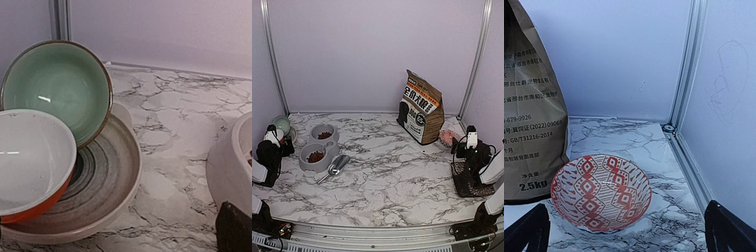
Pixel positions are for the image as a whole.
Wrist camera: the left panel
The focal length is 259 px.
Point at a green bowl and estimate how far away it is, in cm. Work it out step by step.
Location: (57, 87)
Opposite edges: (12, 62), (109, 113)
Apparent size = √((109 − 12)² + (113 − 62)²) = 110 px
Physical size ≈ 11.7 cm
Distance = focal length × physical size / apparent size = 259 × 11.7 / 110 = 27.5 cm
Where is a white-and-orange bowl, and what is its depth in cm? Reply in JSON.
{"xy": [8, 162], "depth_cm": 23.0}
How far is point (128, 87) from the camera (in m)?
0.410
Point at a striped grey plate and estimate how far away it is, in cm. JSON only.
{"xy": [112, 179], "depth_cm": 24.3}
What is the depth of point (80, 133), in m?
0.266
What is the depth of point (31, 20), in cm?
39.9
